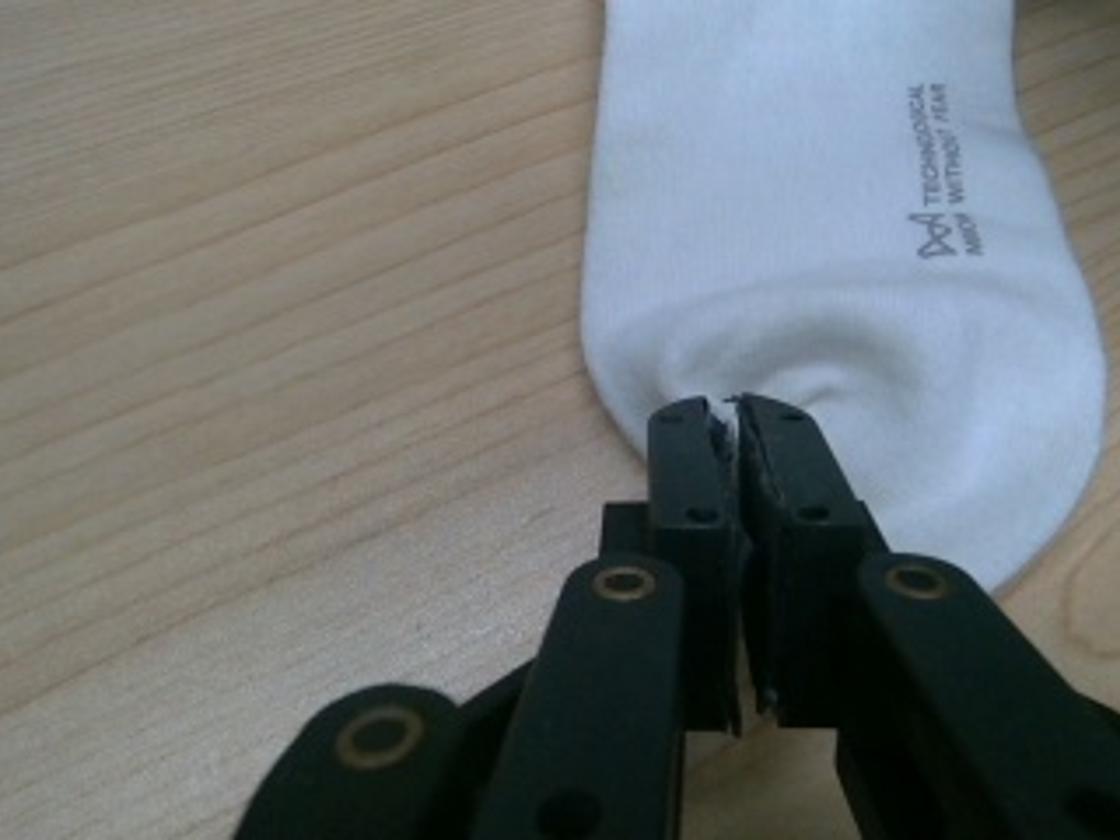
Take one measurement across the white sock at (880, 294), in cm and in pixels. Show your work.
Real size ≈ 7.9 cm
Opposite edges: (586, 294), (1086, 294)
Size in pixels = 1086 - 586 = 500 px
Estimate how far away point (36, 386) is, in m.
0.12
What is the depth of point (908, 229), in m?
0.12
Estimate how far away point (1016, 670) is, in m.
0.06
